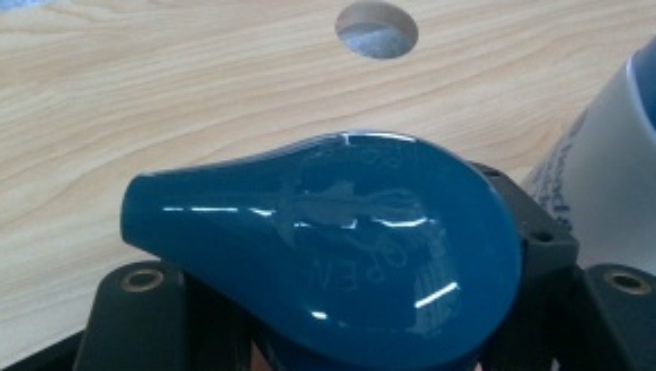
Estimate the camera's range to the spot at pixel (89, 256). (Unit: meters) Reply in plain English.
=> 0.209 m, roughly.
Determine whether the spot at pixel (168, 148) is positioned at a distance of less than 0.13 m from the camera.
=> no
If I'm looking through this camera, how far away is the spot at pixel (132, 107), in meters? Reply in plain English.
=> Looks like 0.251 m.
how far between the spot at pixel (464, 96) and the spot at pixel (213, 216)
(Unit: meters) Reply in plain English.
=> roughly 0.230 m
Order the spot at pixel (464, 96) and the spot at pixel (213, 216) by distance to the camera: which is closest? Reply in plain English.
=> Should be the spot at pixel (213, 216).
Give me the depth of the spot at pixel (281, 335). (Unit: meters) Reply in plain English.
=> 0.075 m or so.
